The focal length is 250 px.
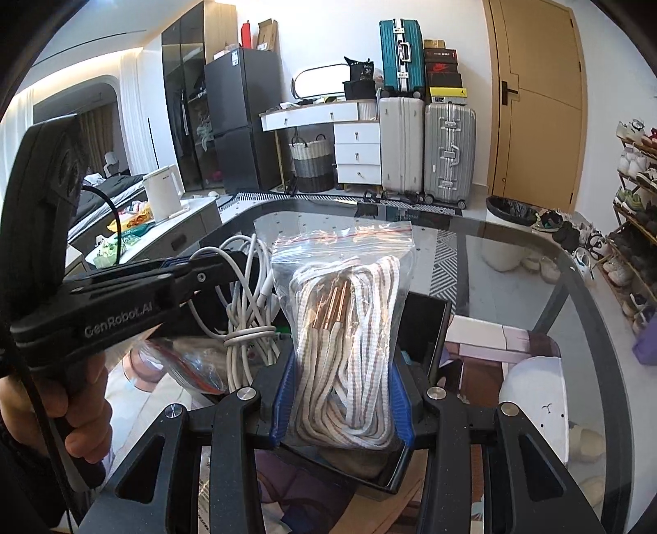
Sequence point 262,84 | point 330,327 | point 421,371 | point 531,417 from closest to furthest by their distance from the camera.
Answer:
point 421,371
point 330,327
point 531,417
point 262,84

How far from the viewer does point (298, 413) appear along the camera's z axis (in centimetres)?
10.3

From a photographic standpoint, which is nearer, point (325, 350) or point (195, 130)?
point (325, 350)

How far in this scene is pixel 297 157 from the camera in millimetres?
1843

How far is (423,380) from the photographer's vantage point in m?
0.09

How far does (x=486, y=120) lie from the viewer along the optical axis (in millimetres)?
1464

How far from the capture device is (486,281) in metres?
0.31

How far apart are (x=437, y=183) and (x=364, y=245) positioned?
1718 mm

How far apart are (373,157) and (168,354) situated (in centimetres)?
182.6

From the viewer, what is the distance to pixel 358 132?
1.56 m

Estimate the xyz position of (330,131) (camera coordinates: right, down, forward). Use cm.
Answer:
(-9.4, -136.7, 195.4)

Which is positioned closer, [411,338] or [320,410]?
[320,410]

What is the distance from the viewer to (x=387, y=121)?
55.87 inches

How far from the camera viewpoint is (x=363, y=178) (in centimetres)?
178.2

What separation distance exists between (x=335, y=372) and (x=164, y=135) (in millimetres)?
3492

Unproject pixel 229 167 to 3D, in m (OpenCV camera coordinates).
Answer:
(-1.080, -1.139, 2.094)

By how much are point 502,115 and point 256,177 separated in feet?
7.24

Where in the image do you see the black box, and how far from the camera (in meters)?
(423, 328), 0.169 meters
